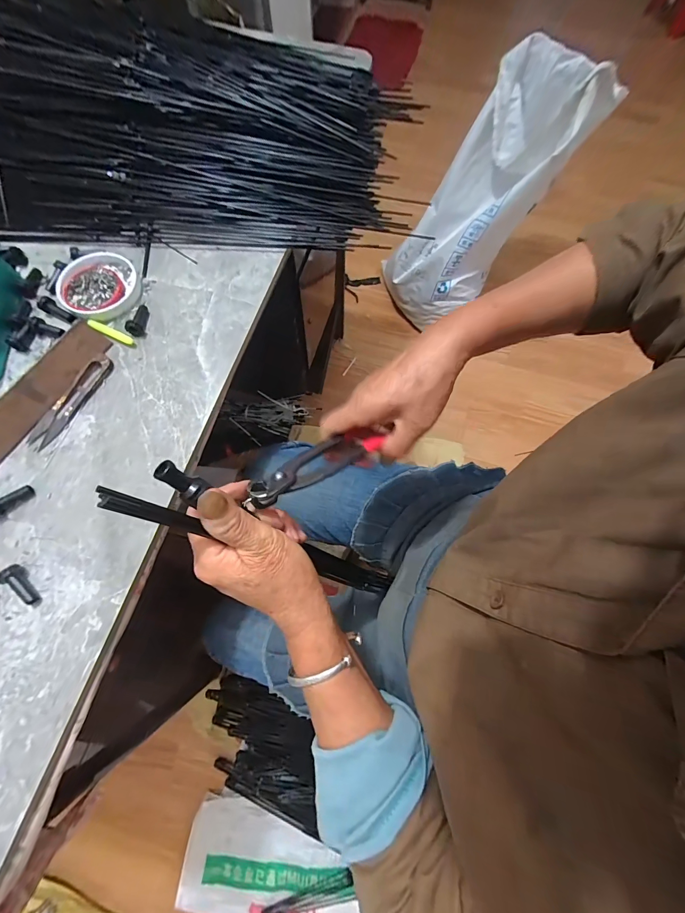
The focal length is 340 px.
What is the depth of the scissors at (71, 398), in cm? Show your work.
Edges: (108, 357), (31, 445)
Real size across the line of sight ≈ 12.5 cm
Apparent size = √((108 - 31)² + (445 - 357)²) = 117 px
Distance from the camera = focal length · real size / apparent size = 340 · 12.5 / 117 = 36.3 cm
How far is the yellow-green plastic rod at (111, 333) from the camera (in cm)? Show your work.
Edges: (87, 321), (135, 345)
Real size across the line of sight ≈ 6.2 cm
Apparent size = √((135 - 87)² + (345 - 321)²) = 54 px
Distance from the camera = focal length · real size / apparent size = 340 · 6.2 / 54 = 39.0 cm
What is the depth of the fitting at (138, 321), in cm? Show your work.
Edges: (140, 304), (140, 338)
Real size across the line of sight ≈ 3.9 cm
Apparent size = 338 - 304 = 34 px
Distance from the camera = focal length · real size / apparent size = 340 · 3.9 / 34 = 39.0 cm
